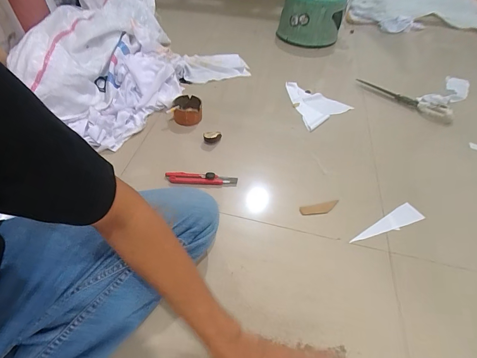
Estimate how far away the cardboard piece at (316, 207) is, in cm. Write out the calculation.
Opposite edges: (299, 210), (337, 202)
Physical size across the line of sight ≈ 8.7 cm
Apparent size = √((337 − 299)² + (210 − 202)²) = 39 px
Focal length ≈ 300 px
Distance = focal length × physical size / apparent size = 300 × 8.7 / 39 = 66.9 cm
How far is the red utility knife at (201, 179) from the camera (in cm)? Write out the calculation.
Opposite edges: (165, 178), (237, 179)
Physical size across the line of sight ≈ 16.9 cm
Apparent size = √((237 − 165)² + (179 − 178)²) = 72 px
Distance = focal length × physical size / apparent size = 300 × 16.9 / 72 = 70.4 cm
